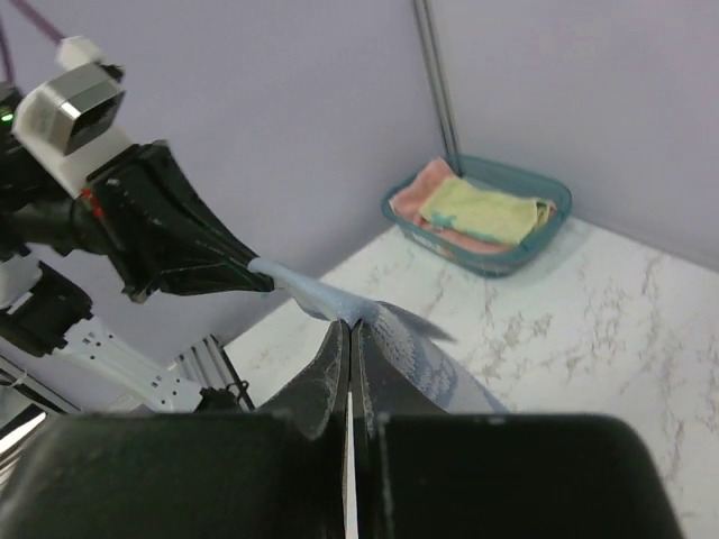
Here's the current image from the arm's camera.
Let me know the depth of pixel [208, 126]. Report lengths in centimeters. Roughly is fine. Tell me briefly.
Pixel [208, 126] lies at roughly 78 cm from the camera.
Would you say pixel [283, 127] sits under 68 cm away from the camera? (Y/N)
N
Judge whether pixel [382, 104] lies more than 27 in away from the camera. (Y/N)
Y
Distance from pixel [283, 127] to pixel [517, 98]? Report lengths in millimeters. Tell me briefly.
The segment joining pixel [517, 98] and pixel [283, 127] has a length of 450 mm.
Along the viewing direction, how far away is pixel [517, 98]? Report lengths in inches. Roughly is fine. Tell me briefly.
Pixel [517, 98] appears at a camera distance of 32 in.
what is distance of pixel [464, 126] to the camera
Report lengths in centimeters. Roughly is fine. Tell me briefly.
In camera coordinates, pixel [464, 126] has a depth of 101 cm.
